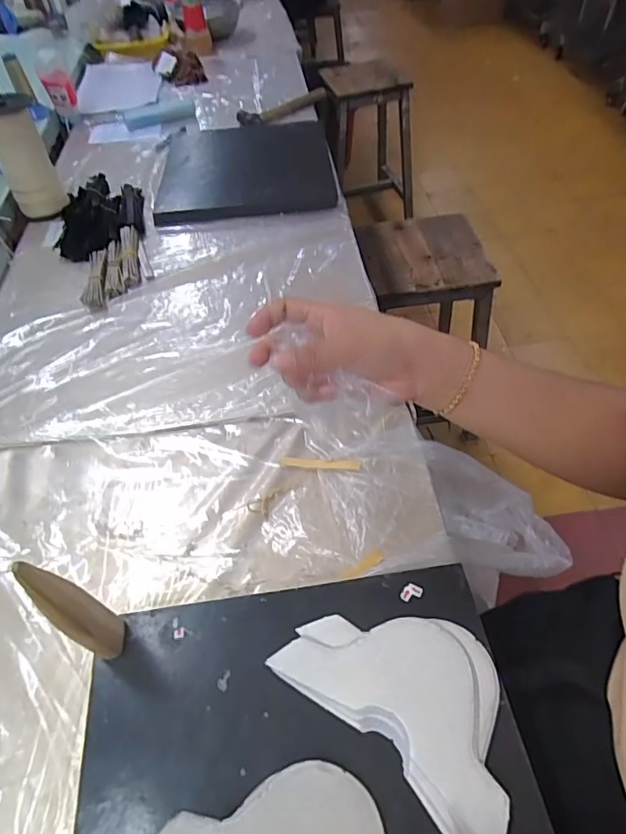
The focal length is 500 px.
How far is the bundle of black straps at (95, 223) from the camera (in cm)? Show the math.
Edge pixels: (61, 216), (143, 216)
Actual span parallel to the image plane ≈ 13.0 cm
Span in pixels = 143 − 61 = 82 px
Distance from the camera = focal length × actual span / span in pixels = 500 × 13.0 / 82 = 79.3 cm
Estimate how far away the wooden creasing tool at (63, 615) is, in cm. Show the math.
Edge pixels: (11, 566), (123, 648)
Actual span parallel to the image plane ≈ 9.4 cm
Span in pixels = √((123 − 11)² + (648 − 566)²) = 139 px
Distance from the camera = focal length × actual span / span in pixels = 500 × 9.4 / 139 = 33.8 cm
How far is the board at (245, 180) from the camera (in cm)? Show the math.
Edge pixels: (154, 202), (337, 184)
Actual span parallel to the image plane ≈ 33.0 cm
Span in pixels = √((337 − 154)² + (202 − 184)²) = 184 px
Distance from the camera = focal length × actual span / span in pixels = 500 × 33.0 / 184 = 89.7 cm
